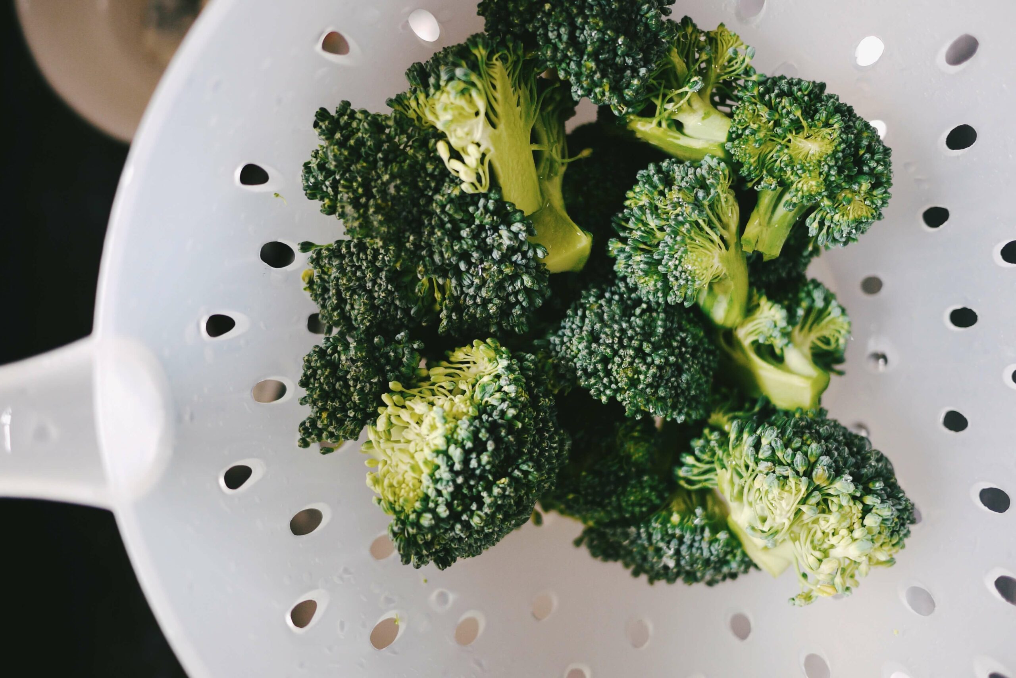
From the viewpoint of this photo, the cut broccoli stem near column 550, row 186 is 19.0 cm away.
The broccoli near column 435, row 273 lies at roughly 17.9 cm from the camera.
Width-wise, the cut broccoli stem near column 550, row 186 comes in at 1.4 cm.
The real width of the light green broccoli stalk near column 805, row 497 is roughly 5.0 cm.
